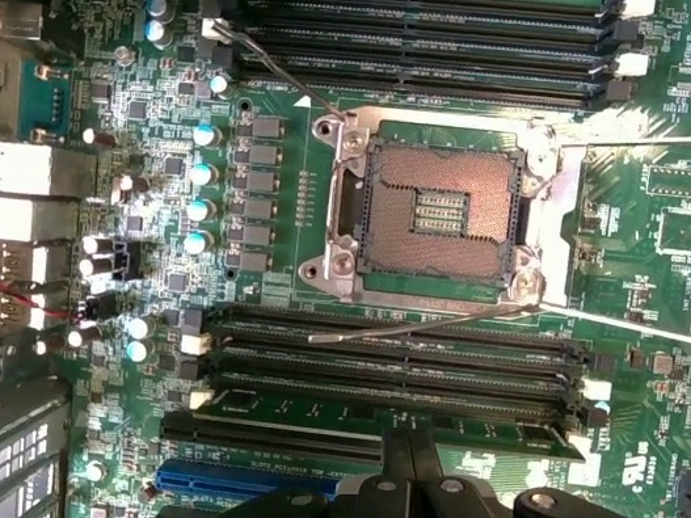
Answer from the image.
1. Checking: how far is the spot at pixel [451, 205] from the spot at pixel [264, 308]?
[1] 0.084 metres
[2] 0.049 metres
[1]
2. does the spot at pixel [451, 205] sit further than 0.08 metres away from the lens
[1] No
[2] Yes
[2]
3. How far does the camera sit from the spot at pixel [375, 189]?
[1] 0.199 metres
[2] 0.343 metres
[3] 0.589 metres
[4] 1.013 metres
[1]
4. From where this photo was taken, how far away is the spot at pixel [344, 303]?
[1] 0.098 metres
[2] 0.206 metres
[2]
5. Which one is less deep in the scene, the spot at pixel [445, 497] or the spot at pixel [20, 285]?
[1] the spot at pixel [20, 285]
[2] the spot at pixel [445, 497]
[2]
6. The spot at pixel [264, 308] — depth?
[1] 0.104 metres
[2] 0.053 metres
[3] 0.205 metres
[3]
